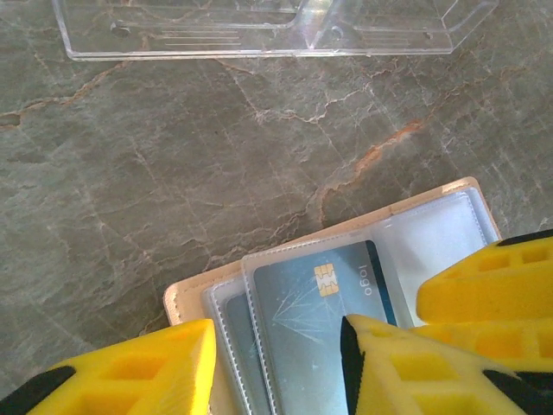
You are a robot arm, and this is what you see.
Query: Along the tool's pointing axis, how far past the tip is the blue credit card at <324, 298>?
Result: 2.8 cm
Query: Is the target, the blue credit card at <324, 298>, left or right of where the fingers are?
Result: right
